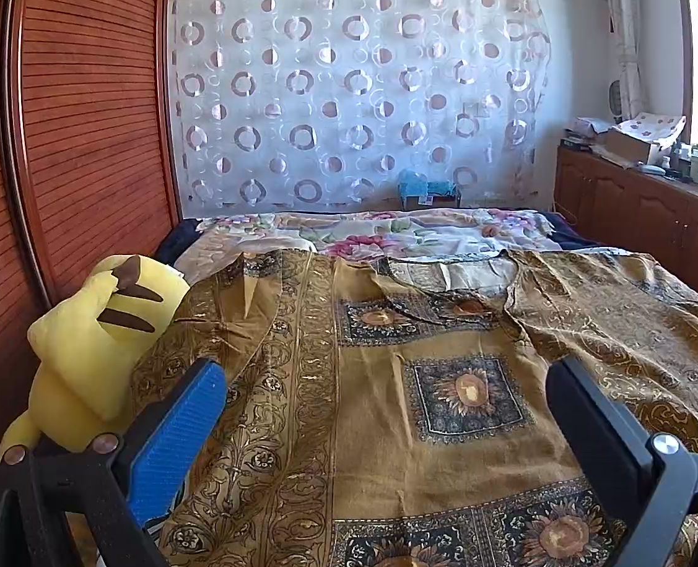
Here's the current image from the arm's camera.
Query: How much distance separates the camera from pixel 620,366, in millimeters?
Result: 292 millimeters
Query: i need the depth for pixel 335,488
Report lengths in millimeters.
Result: 207 millimeters
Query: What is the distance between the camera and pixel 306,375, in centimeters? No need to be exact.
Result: 33 centimeters
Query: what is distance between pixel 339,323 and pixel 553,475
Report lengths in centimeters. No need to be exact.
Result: 25 centimeters
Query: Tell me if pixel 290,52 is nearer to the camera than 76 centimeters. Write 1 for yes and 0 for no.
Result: 0
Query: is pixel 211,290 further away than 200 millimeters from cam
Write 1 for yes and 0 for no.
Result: 1
